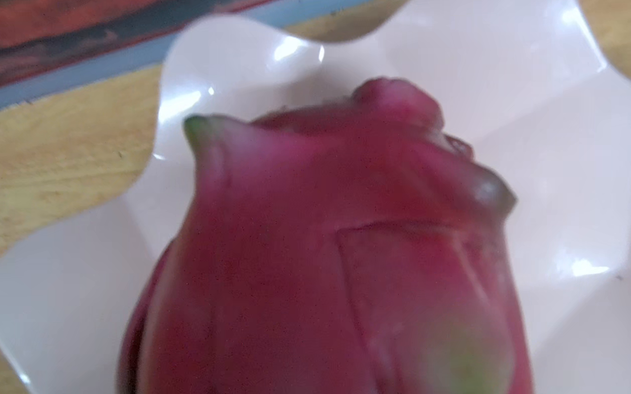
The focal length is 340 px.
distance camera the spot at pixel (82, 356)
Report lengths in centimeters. Maybe 10.7 centimeters.
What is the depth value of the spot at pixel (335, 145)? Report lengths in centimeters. I'd estimate 7.5 centimeters.
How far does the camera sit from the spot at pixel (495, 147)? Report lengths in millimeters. Depth: 115 millimeters.
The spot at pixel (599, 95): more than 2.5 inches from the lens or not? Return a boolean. True
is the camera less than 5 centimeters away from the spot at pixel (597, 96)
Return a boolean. False
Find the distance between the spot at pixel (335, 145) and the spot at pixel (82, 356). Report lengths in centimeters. Close to 10.3 centimeters.
